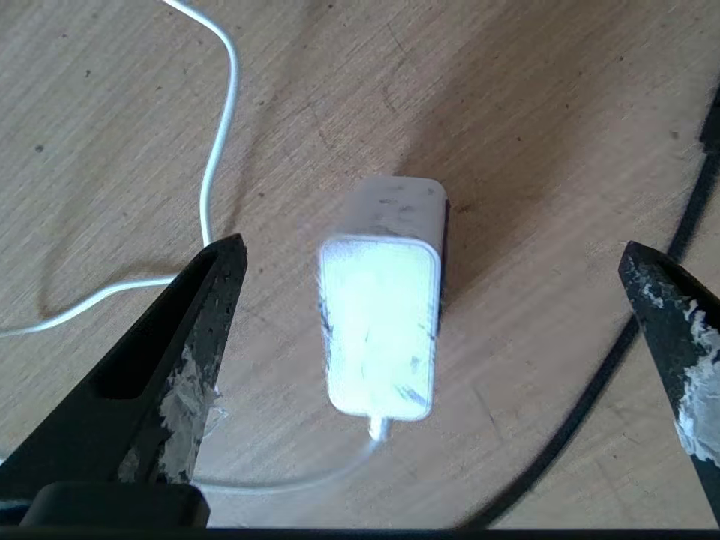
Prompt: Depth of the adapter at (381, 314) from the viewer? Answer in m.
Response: 0.118m

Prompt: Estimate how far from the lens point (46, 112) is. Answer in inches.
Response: 7.6in

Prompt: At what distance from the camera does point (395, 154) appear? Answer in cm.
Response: 16.9cm

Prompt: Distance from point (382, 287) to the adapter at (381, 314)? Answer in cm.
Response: 0.7cm

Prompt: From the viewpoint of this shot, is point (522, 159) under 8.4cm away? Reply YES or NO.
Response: NO

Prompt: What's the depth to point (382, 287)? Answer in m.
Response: 0.115m

